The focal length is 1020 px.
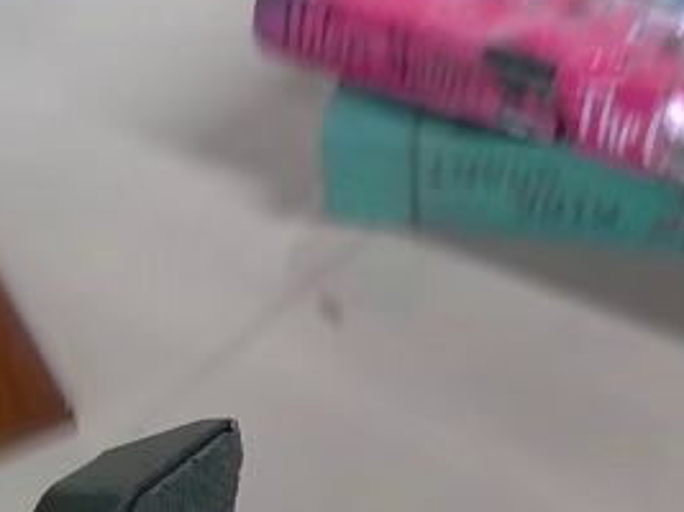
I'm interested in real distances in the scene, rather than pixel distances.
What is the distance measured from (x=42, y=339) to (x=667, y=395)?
0.16m

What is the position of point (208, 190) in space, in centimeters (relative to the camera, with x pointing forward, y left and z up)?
(31.8, 4.0, 1.9)

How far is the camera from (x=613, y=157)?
251mm

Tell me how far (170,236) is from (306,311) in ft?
0.17

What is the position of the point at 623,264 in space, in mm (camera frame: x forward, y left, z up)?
(286, -81, -2)

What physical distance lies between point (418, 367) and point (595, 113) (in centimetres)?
7.7

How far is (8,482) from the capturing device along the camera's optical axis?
238 mm

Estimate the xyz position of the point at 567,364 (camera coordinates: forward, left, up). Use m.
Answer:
(0.258, -0.059, -0.028)

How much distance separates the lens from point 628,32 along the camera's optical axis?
263 mm

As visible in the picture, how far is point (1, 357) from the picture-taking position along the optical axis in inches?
10.27

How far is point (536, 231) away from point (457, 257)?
24mm

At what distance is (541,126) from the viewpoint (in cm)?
26.1

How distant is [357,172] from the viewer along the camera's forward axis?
287mm

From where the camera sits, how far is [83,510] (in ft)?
0.25

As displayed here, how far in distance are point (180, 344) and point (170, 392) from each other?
0.055 ft

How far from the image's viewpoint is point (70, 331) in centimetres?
27.4

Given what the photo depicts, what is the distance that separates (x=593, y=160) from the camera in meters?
0.27

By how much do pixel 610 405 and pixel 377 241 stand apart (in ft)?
0.28
